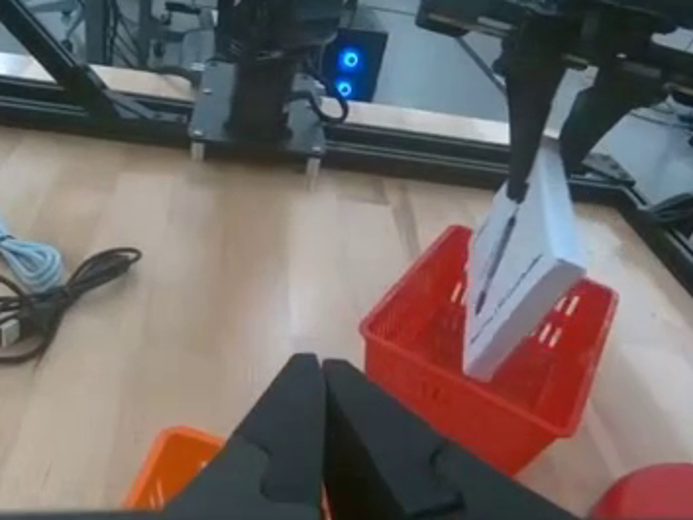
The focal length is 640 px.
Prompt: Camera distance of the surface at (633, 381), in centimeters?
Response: 45.3 cm.

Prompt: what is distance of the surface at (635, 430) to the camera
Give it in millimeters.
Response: 411 mm.

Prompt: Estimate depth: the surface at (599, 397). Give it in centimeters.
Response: 43.1 cm.

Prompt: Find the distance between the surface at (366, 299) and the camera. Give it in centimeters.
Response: 46.2 cm.

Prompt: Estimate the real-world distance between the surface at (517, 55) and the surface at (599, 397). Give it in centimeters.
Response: 22.3 cm.

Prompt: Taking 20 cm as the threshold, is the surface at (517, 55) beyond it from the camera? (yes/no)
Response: Yes.

